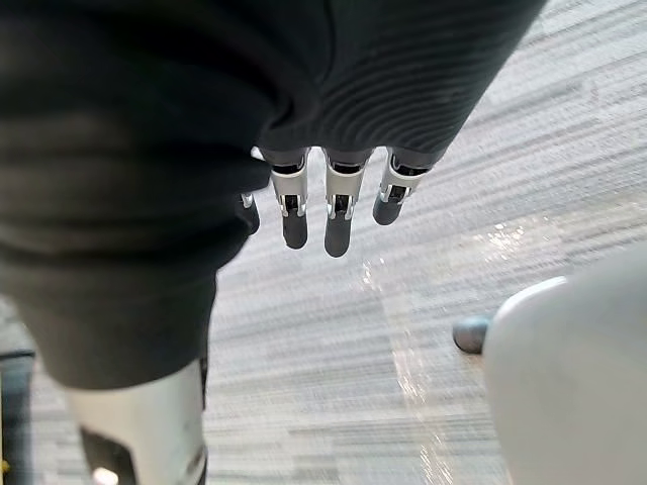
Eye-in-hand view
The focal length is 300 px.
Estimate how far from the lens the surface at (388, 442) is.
approximately 0.537 m
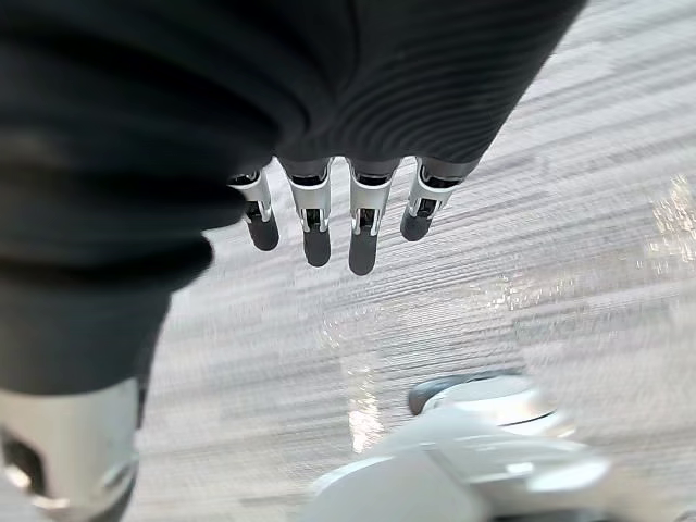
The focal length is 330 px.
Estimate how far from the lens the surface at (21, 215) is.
approximately 0.038 m
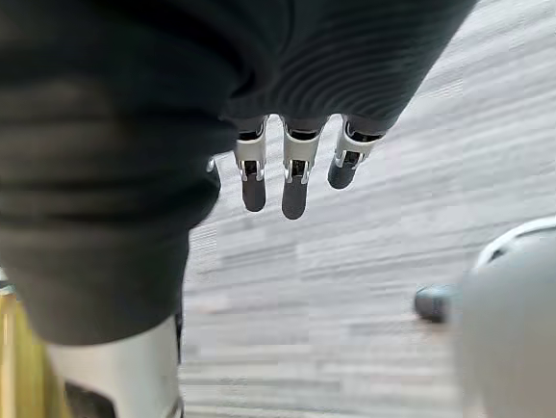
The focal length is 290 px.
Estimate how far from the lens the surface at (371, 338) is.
approximately 0.531 m
